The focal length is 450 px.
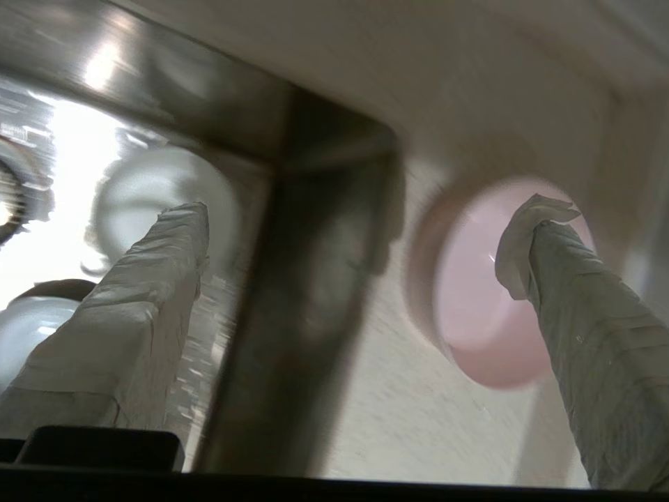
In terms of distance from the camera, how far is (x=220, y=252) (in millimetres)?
447

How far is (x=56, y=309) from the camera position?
0.384 meters

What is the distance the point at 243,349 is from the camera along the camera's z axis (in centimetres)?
44.9

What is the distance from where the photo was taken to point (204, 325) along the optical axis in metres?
0.453

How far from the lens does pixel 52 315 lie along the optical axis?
38.4 cm

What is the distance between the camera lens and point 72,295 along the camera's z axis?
396 mm

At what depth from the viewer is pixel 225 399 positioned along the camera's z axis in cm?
45.0

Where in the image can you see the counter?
(363,411)

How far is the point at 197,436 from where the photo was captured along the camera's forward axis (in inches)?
17.74
